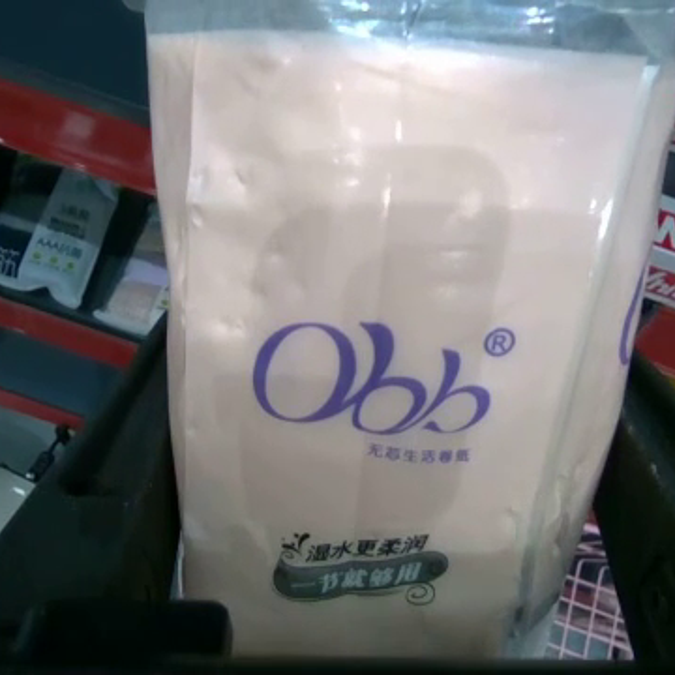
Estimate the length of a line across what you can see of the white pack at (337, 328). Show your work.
Physical span ≈ 6.2 cm
Opposite edges: (169, 328), (634, 328)
Span in pixels = 634 - 169 = 465 px
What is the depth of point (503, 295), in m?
0.074
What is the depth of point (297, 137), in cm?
6.8
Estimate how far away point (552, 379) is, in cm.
7.8
